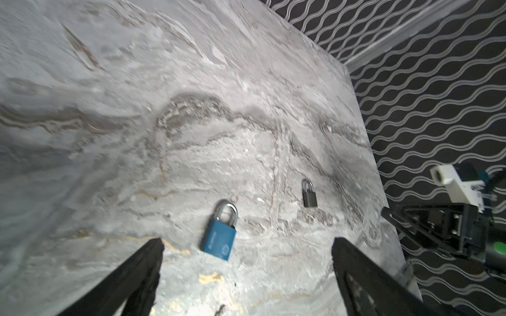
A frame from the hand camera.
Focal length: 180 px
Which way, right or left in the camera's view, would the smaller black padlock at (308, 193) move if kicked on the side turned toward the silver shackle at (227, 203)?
Right.
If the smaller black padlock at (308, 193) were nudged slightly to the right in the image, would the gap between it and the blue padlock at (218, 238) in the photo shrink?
No.
